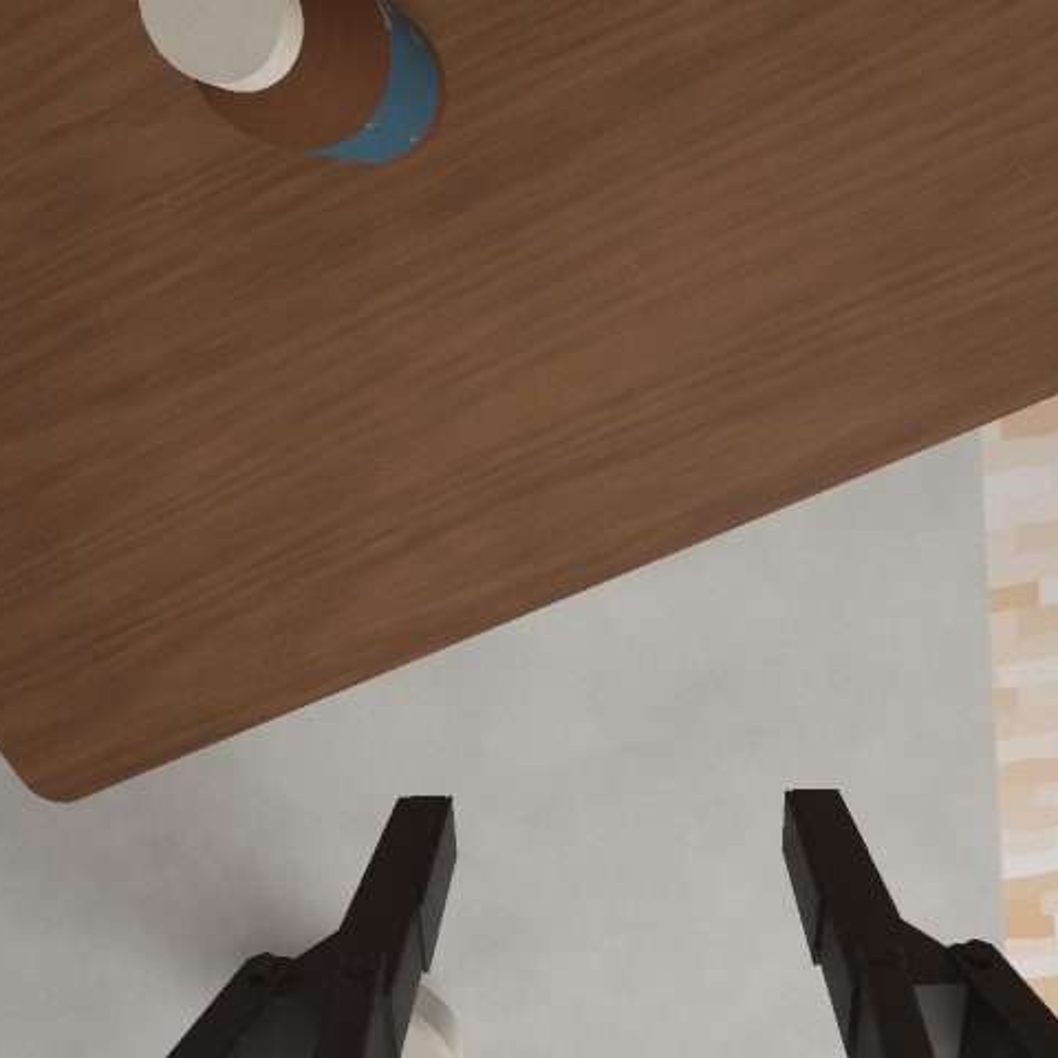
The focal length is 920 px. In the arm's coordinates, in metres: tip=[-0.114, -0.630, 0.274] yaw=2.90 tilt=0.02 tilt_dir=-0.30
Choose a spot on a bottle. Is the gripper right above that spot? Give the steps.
Bottle: at (309, 71)
Spot straight below the gripper: (626, 527)
Error right in the picture ≈ -0.072 m
Error up in the picture ≈ 0.150 m
Picture right, in the arm's axes = (cos(yaw), sin(yaw)) = (cos(2.90), sin(2.90)) = (-0.971, 0.239)
Picture up, in the arm's axes = (-sin(yaw), cos(yaw)) = (-0.239, -0.971)
Move = error right · picture right + error up · picture up = -0.072 · (-0.971, 0.239) + 0.150 · (-0.239, -0.971) = (0.034, -0.163) m
Goal = tip + move = (-0.114, -0.630) + (0.034, -0.163) = (-0.080, -0.793) m
Distance to move = √(0.034² + (-0.163)²) = 0.167 m
Lined up (within 0.02 m)? 0.167 ≥ 0.02, so no
